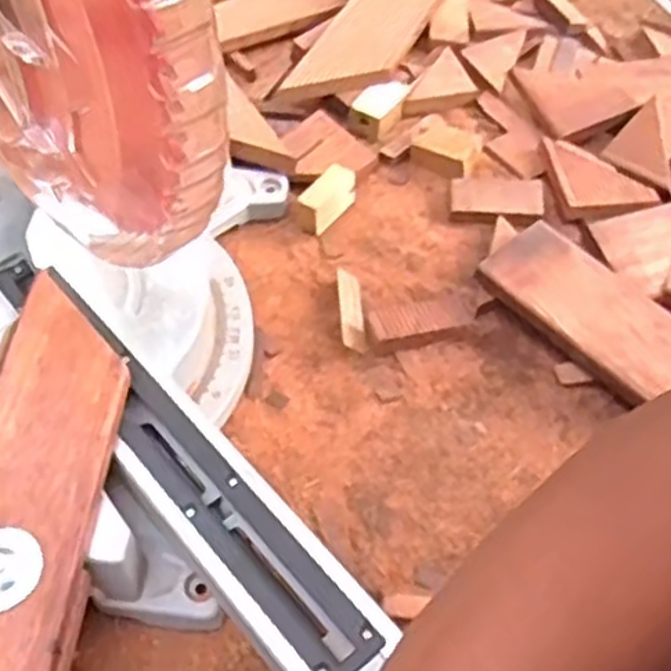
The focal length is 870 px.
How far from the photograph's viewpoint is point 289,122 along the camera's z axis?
91.5cm

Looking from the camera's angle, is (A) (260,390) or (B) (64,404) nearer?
(B) (64,404)

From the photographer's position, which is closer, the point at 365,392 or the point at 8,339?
the point at 8,339

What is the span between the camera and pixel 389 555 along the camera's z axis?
2.093 feet

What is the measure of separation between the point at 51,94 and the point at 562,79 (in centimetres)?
72.4

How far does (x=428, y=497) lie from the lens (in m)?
0.67

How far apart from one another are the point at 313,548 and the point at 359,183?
41.4cm

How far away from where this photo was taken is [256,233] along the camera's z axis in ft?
2.69

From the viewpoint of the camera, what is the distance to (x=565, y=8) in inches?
40.46

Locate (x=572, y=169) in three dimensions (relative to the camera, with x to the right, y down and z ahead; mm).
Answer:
(225, -158, 841)

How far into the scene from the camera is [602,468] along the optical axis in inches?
11.42

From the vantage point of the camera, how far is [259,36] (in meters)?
0.94

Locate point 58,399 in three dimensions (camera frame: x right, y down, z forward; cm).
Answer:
(-18.8, 4.3, 58.6)

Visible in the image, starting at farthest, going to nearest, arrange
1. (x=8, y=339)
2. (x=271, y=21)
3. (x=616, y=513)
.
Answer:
(x=271, y=21)
(x=8, y=339)
(x=616, y=513)

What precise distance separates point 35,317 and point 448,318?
0.34 metres

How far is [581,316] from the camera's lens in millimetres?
733

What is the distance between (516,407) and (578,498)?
1.432 feet

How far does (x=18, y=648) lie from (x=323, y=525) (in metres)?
0.23

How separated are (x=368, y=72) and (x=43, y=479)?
55.3cm

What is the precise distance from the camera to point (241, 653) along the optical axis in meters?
0.58

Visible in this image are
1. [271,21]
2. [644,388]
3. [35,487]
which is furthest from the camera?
[271,21]

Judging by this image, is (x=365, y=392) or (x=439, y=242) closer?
(x=365, y=392)

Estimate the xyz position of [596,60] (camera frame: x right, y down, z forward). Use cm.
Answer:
(28.6, -30.2, 96.9)
